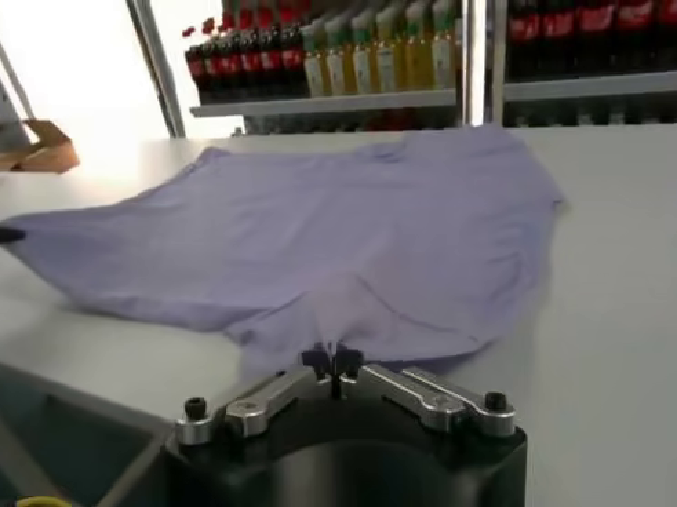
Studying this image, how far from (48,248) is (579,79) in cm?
110.1

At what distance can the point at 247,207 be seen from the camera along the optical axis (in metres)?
0.58

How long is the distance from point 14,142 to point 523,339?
3.54 metres

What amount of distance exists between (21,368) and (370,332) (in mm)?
307

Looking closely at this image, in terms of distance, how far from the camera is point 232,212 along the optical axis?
0.57m

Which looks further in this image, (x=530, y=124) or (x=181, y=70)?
(x=181, y=70)

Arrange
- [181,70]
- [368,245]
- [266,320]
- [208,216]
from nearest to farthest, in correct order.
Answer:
[266,320] → [368,245] → [208,216] → [181,70]

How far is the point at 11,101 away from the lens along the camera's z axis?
2845 mm

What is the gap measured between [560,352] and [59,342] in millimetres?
419

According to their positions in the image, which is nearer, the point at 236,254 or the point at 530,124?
the point at 236,254

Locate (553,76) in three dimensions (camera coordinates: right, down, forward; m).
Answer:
(0.501, -0.414, 1.090)

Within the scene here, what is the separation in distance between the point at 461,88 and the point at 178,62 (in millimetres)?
1616

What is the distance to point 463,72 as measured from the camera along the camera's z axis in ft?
3.45

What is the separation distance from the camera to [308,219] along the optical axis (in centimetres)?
52.2

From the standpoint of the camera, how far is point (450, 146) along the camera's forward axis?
0.65 meters

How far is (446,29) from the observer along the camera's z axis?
1.12m

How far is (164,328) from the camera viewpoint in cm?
40.2

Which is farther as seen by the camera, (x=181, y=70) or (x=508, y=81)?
(x=181, y=70)

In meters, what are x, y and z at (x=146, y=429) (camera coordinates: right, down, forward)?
(-0.139, 0.128, 0.323)

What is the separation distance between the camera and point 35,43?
2485 millimetres

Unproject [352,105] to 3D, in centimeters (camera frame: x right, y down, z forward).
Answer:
(3.6, -41.3, 128.4)

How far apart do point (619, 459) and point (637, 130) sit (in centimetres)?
49.8

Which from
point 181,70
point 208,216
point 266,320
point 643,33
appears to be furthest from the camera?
point 181,70
